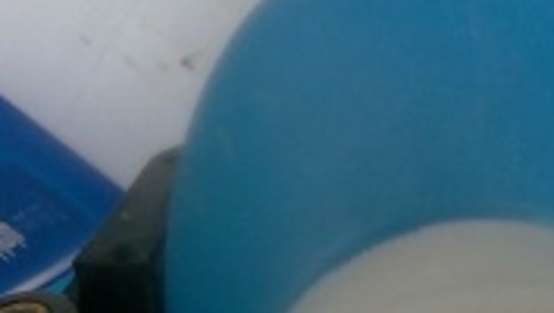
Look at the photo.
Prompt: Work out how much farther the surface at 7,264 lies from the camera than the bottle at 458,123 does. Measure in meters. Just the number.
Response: 0.22

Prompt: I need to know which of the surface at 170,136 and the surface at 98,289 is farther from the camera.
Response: surface at 170,136

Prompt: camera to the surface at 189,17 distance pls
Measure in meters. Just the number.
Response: 0.36

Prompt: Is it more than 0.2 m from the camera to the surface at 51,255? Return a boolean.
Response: True

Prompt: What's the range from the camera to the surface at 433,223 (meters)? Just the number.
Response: 0.08

